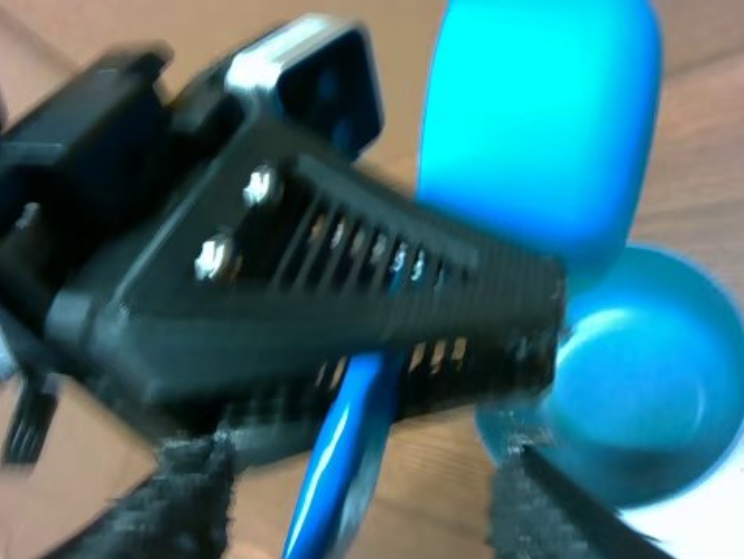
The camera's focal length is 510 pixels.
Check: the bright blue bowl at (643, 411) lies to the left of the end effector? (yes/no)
no
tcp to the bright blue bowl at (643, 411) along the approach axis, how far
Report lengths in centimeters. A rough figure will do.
19 cm
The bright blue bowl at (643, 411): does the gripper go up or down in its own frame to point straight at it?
down
